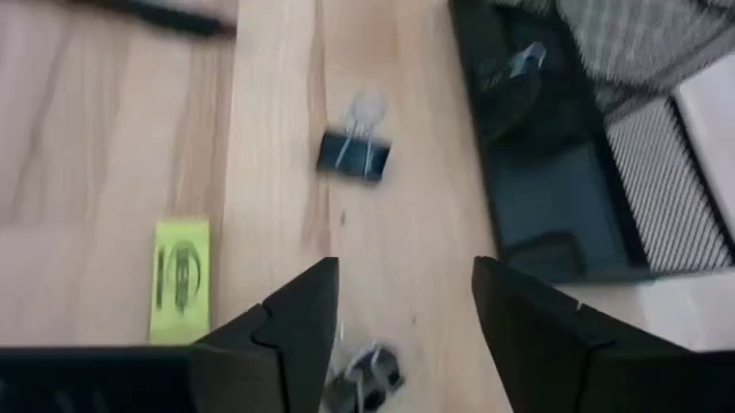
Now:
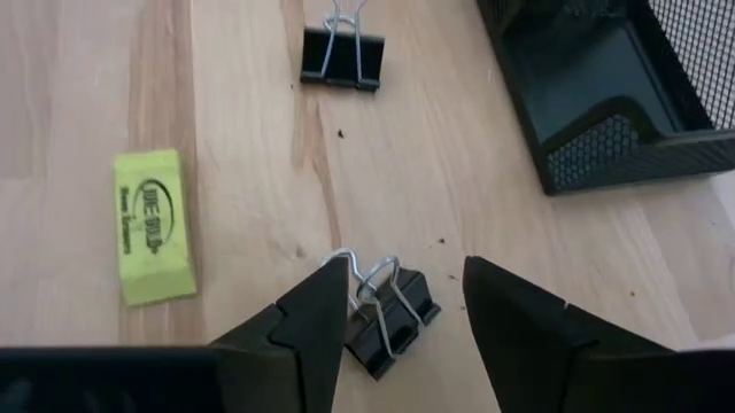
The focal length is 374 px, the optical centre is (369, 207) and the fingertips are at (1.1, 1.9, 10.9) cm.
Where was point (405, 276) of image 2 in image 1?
[382, 354]
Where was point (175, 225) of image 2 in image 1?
[200, 286]
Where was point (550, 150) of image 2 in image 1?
[512, 251]
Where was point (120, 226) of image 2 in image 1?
[155, 282]
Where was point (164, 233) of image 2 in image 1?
[191, 292]
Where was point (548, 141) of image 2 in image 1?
[510, 244]
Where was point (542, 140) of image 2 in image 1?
[506, 243]
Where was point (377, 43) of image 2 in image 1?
[385, 147]
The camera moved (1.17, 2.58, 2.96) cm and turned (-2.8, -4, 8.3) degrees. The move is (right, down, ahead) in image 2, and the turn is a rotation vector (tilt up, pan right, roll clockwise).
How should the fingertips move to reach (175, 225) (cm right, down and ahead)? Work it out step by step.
Same point in image 1: (200, 286)
Lens distortion: small
Corrected for the turn = (200, 286) rotated by (2.8, 4, -8.3) degrees = (243, 286)
Disparity in x = 243 − 175 = 68 px
Pixels from centre = 243 − 369 = -126 px
Depth = (focal length × move right − pixels from centre × move ahead) / disparity = (374 × 1.17 − (-126) × 2.96) / 68 = (437.58 − (-372.96)) / 68 = 810.54 / 68 = 11.9 cm
Right of the camera = (x − centre x) × depth / focal length = (175 − 369) × 11.9 / 374 = -6.2 cm
Down from the camera = (y − centre y) × depth / focal length = (225 − 207) × 11.9 / 374 = 0.6 cm
Offset = (right, down, depth) − fingertips = (-6.2, 0.6, 11.9) − (1.1, 1.9, 10.9) = (-7.3, -1.3, 1.0) cm
Would the fingertips close on that exact spot? no
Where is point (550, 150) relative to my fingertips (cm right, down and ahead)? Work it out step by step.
Same point in image 1: (512, 251)
Lens distortion: small
Corrected for the turn = (512, 251) rotated by (2.8, 4, -8.3) degrees = (546, 210)
Disparity in y = 210 − 150 = 60 px
Pixels from centre = 210 − 207 = 3 px
Depth = (focal length × move down − pixels from centre × move ahead) / disparity = (374 × 2.58 − 3 × 2.96) / 60 = (964.92 − 8.88) / 60 = 956.04 / 60 = 15.9 cm
Right of the camera = (x − centre x) × depth / focal length = (550 − 369) × 15.9 / 374 = 7.7 cm
Down from the camera = (y − centre y) × depth / focal length = (150 − 207) × 15.9 / 374 = -2.4 cm
Offset = (right, down, depth) − fingertips = (7.7, -2.4, 15.9) − (1.1, 1.9, 10.9) = (6.6, -4.3, 5.0) cm
Would the fingertips close on that exact spot? no
